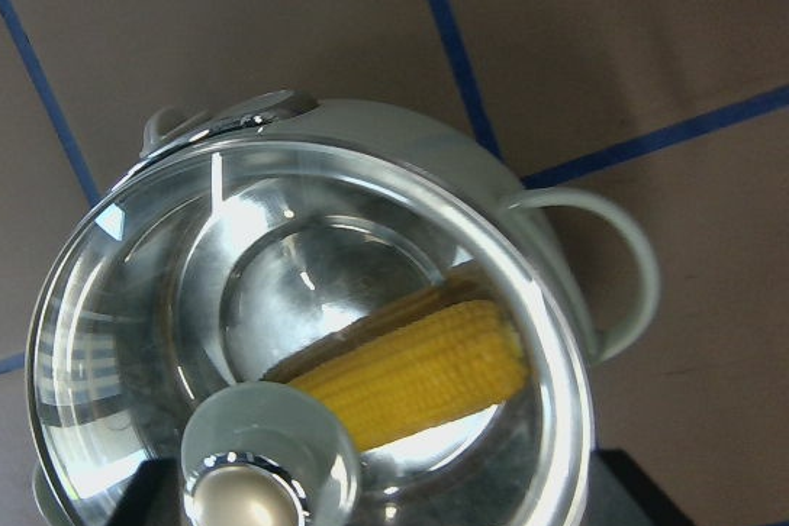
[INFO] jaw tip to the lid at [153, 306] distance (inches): 8.1
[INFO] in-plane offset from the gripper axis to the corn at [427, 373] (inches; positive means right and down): 1.3, 1.0
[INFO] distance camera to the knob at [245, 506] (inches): 8.6
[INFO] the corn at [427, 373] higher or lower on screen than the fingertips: higher
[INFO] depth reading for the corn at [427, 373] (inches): 12.0
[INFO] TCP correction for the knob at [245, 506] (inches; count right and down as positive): -1.5, 1.6
